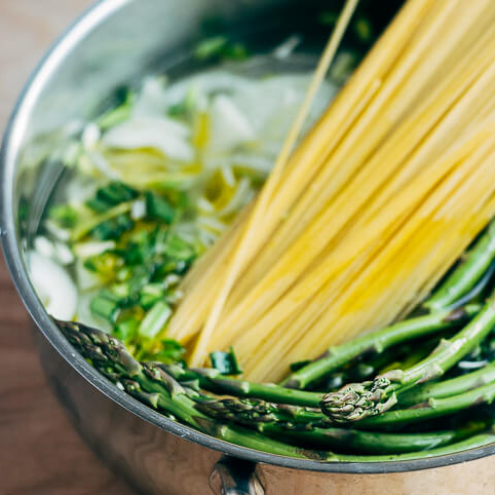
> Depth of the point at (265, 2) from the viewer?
49.7 cm
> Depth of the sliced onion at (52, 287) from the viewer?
41.2 cm
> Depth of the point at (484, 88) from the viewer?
40.0 cm
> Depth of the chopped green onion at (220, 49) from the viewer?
50.5 cm
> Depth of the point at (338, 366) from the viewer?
37.7 cm
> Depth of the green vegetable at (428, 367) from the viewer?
36.3 cm
